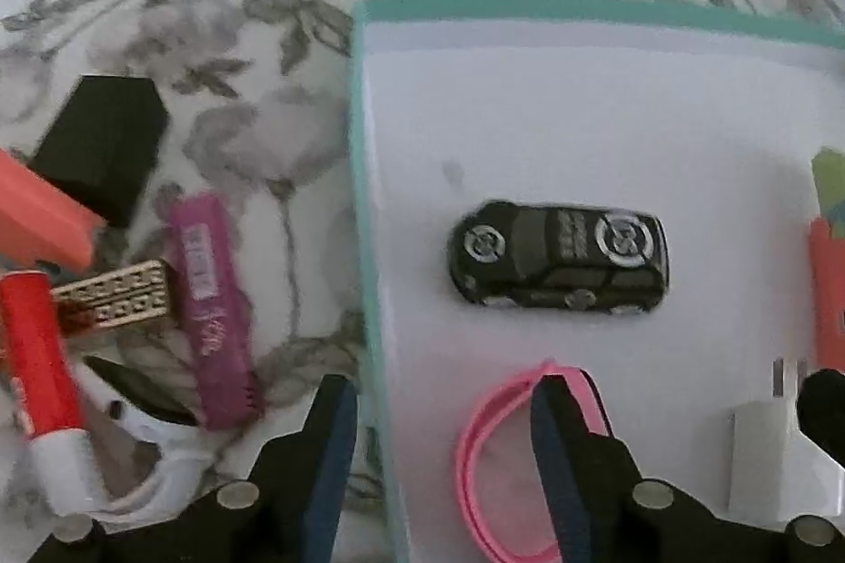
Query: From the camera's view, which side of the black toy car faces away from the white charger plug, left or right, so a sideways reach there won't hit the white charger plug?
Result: Left
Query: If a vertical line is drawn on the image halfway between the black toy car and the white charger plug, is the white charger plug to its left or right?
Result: Right
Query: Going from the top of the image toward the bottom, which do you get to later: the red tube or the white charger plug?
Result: The white charger plug
